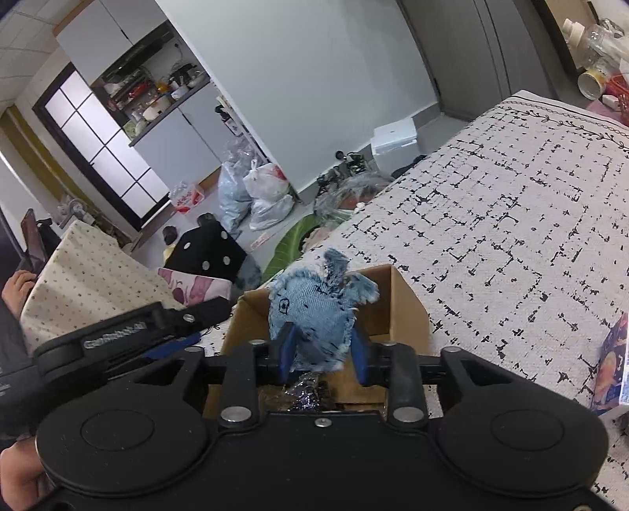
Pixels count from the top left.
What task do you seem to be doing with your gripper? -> Moving a plush toy into or out of a box
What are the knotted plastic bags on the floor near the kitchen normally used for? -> They are used for holding and carrying things.
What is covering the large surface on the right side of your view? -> A white cloth with black markings
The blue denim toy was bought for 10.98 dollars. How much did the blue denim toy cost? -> 10.98 dollars
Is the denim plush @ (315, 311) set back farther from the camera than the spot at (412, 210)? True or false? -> false
